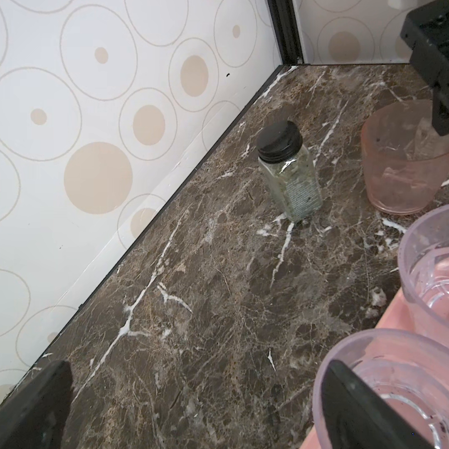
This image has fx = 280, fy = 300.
1. How far should the end effector advance along its axis to be level with the black-lidded jar? A rough figure will do. Reply in plain English.
0.20 m along the approach axis.
2. the move, not forward, that aims the claw at the black-lidded jar? A rough figure will do. Reply in plain English.
0.09 m to the right and 0.01 m up in the gripper's frame.
